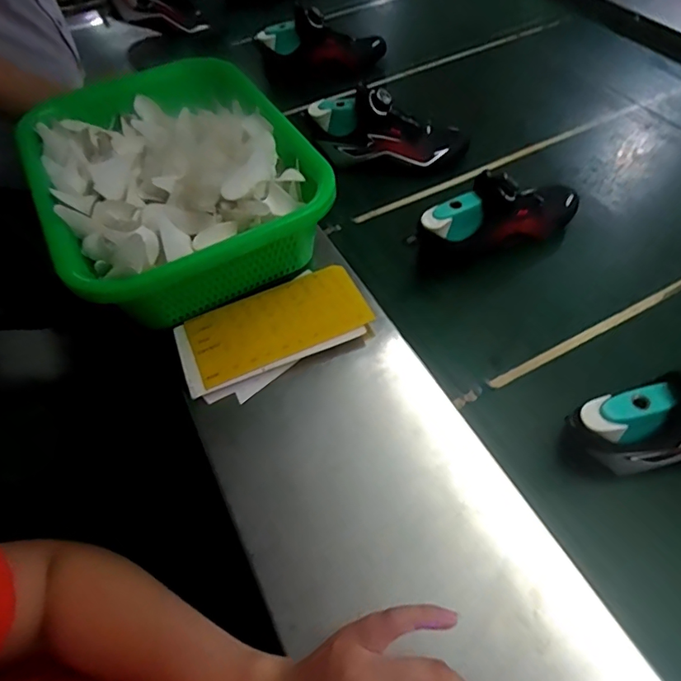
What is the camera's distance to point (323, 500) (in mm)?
439

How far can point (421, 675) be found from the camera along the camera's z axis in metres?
0.240

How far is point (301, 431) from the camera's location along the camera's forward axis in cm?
48.2

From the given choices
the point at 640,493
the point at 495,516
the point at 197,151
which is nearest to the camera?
the point at 495,516

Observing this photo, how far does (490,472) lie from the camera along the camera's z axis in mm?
449

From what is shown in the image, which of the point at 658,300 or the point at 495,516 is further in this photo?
the point at 658,300

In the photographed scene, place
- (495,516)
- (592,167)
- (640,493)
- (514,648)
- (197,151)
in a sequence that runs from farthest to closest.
(592,167) → (197,151) → (640,493) → (495,516) → (514,648)

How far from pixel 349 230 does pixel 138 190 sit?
0.886 feet

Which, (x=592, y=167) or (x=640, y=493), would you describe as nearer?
(x=640, y=493)

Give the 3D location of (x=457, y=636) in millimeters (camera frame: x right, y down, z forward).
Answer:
(89, 225, 369)

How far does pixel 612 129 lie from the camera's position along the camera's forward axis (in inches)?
30.77

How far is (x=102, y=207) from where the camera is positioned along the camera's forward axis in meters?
0.532

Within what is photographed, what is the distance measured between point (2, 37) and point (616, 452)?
36.93 inches

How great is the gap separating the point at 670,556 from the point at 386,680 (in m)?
0.336

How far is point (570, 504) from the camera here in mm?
476

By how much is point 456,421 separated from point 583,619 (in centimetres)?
18.9

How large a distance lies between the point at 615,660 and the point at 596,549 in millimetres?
111

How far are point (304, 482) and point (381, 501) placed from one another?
7.2cm

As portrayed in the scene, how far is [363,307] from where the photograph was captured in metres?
0.545

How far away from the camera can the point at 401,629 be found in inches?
10.01

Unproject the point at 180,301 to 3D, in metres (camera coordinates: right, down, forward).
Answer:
(-0.167, -0.041, 0.514)

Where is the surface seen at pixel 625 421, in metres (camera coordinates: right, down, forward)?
(0.236, 0.068, 0.403)

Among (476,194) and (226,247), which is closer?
(226,247)
